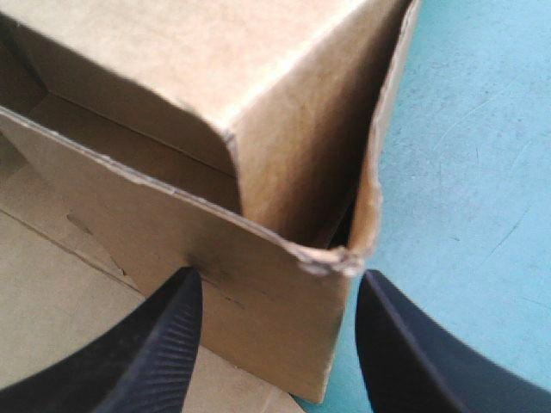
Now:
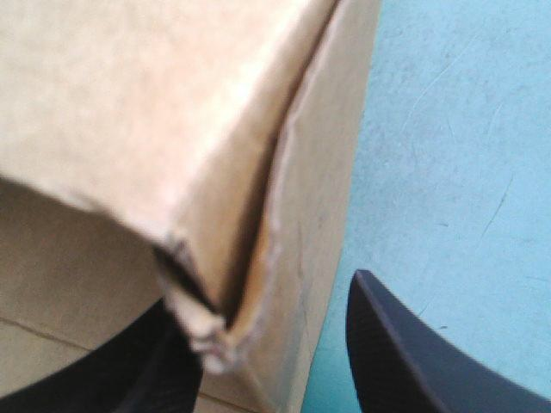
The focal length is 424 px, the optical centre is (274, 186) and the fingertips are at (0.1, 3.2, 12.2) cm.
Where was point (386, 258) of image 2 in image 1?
[397, 259]
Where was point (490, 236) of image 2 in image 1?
[497, 256]
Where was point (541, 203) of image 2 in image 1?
[549, 235]
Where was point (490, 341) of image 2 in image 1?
[480, 347]
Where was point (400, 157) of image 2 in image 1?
[426, 174]
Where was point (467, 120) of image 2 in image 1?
[495, 151]
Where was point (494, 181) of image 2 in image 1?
[510, 209]
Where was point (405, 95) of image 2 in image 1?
[441, 120]
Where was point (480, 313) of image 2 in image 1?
[475, 322]
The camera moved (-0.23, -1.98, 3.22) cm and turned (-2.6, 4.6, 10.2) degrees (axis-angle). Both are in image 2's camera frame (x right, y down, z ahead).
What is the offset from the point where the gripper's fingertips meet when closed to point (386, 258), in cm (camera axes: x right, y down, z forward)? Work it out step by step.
Same point in image 1: (397, 259)
Lens distortion: small
Corrected for the turn = (397, 259) rotated by (2.6, -4.6, -10.2) degrees = (369, 219)
Parallax in y = 219 − 258 = -39 px
Pixels from centre = 219 − 186 = 33 px
Depth = (focal length × move down − pixels from centre × move ahead) ÷ parallax = (424 × (-1.98) − 33 × 3.22) ÷ (-39) = (-839.52 − 106.26) ÷ (-39) = -945.78 ÷ (-39) = 24.3 cm
Right of the camera = (x − centre x) × depth ÷ focal length = (386 − 274) × 24.3 ÷ 424 = 6.4 cm
Down from the camera = (y − centre y) × depth ÷ focal length = (258 − 186) × 24.3 ÷ 424 = 4.1 cm
Offset = (right, down, depth) − fingertips = (6.4, 4.1, 24.3) − (0.1, 3.2, 12.2) = (6.3, 0.9, 12.1) cm
Between the fingers? no
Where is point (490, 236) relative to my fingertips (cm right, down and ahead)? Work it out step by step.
Same point in image 1: (497, 256)
Lens distortion: small
Corrected for the turn = (497, 256) rotated by (2.6, -4.6, -10.2) degrees = (461, 198)
Parallax in y = 198 − 236 = -38 px
Pixels from centre = 198 − 186 = 12 px
Depth = (focal length × move down − pixels from centre × move ahead) ÷ parallax = (424 × (-1.98) − 12 × 3.22) ÷ (-38) = (-839.52 − 38.64) ÷ (-38) = -878.16 ÷ (-38) = 23.1 cm
Right of the camera ≈ 11.6 cm
Down from the camera ≈ 2.7 cm
Offset = (right, down, depth) − fingertips = (11.6, 2.7, 23.1) − (0.1, 3.2, 12.2) = (11.5, -0.5, 10.9) cm
Between the fingers? no
